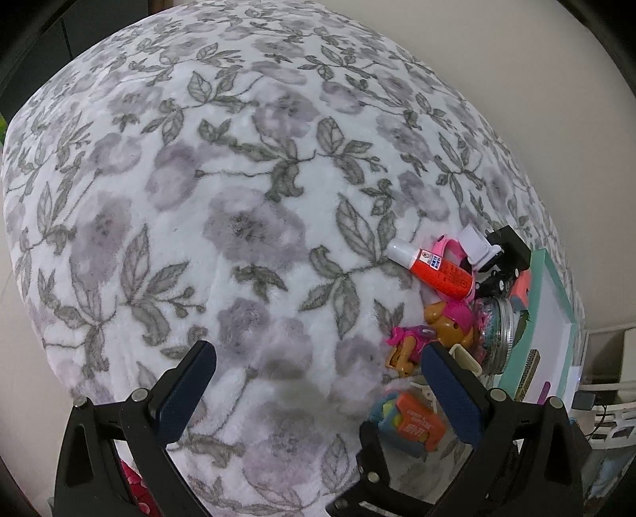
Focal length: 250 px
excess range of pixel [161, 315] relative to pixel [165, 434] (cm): 8.3
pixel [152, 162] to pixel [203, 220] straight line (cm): 7.7
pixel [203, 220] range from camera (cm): 15.8
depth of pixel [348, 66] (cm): 24.3
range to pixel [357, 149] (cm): 20.9
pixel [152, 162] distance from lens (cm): 15.3
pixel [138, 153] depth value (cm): 15.0
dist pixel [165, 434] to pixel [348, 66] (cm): 39.5
